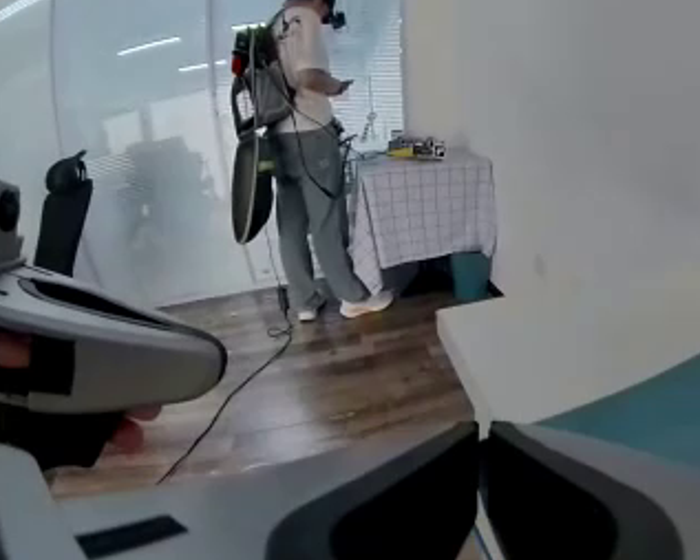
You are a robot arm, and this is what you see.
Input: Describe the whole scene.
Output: The view looks across a room with a wood-look floor, frosted glass panels and a plain pale wall. A person in a light top and grey trousers stands with their back partly turned, wearing bulky gear with a cable trailing to the floor. Dark gripper jaws fill the bottom edge, and a grey and white device with a hand near it is at the left.
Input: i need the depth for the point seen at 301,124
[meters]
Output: 1.31 m.
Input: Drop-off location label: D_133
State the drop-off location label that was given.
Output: The drop-off location label is D_133.
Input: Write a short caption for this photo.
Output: Someone wearing a backpack rig stands beside a cloth-covered table in a bright room with a wooden floor.
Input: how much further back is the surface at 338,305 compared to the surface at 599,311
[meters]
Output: 1.59 m.
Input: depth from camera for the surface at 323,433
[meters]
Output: 1.10 m.
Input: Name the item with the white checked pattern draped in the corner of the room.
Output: It is a tablecloth covering a table.
